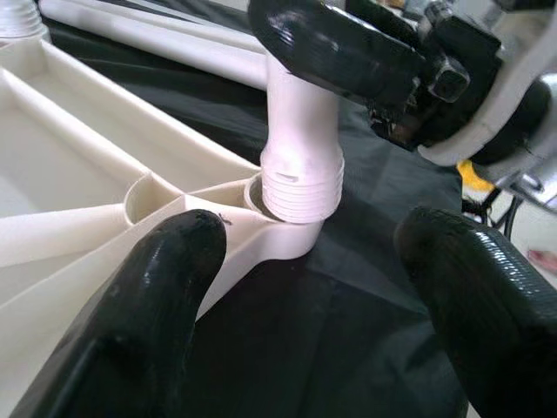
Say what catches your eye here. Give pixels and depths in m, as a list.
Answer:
- socket (278, 235): 0.234 m

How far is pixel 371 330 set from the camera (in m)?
0.223

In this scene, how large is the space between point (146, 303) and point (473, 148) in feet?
0.483

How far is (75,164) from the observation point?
265 millimetres

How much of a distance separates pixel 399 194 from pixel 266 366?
0.202 metres

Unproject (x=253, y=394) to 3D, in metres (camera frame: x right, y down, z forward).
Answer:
(-0.015, 0.098, 0.186)

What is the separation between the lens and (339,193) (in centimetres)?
23.2

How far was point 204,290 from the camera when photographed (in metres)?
0.086

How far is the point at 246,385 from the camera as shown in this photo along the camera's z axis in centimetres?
18.9

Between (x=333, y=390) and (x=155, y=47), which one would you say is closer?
(x=333, y=390)

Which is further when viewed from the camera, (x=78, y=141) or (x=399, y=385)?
(x=78, y=141)

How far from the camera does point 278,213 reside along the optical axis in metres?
0.228

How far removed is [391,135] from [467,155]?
4.5 centimetres

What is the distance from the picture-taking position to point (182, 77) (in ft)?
1.293

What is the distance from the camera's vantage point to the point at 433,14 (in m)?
0.129

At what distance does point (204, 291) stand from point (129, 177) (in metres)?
0.193

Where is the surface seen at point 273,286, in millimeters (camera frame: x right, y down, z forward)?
(-5, 51, 236)

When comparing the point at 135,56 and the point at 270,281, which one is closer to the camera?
the point at 270,281
